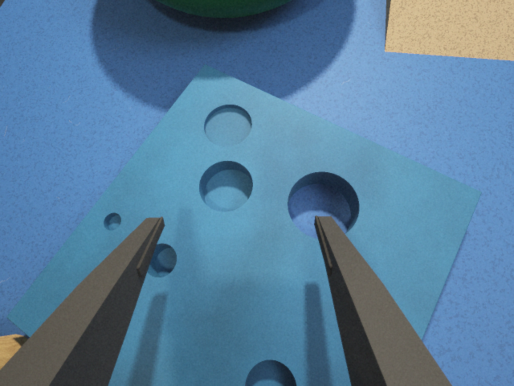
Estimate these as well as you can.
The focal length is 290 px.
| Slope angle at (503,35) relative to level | 16° |
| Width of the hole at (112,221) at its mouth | 1.2 centimetres |
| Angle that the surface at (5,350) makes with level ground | 90° |
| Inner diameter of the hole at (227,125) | 3.4 centimetres |
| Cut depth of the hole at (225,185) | 1.5 centimetres |
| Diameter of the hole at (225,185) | 3.5 centimetres |
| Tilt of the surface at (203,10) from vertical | 31° |
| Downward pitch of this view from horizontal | 71° |
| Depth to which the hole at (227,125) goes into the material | 0.4 centimetres |
